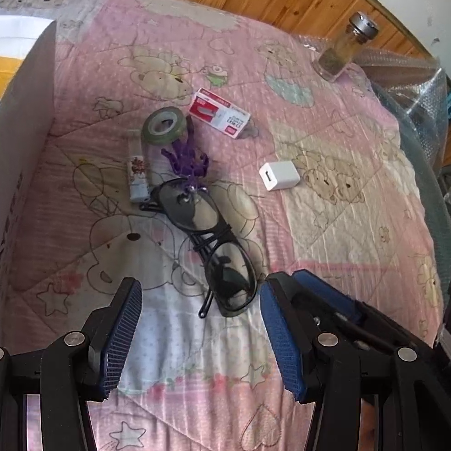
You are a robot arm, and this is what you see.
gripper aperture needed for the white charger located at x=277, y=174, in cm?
3.4 cm

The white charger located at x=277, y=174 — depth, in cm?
31.9 cm

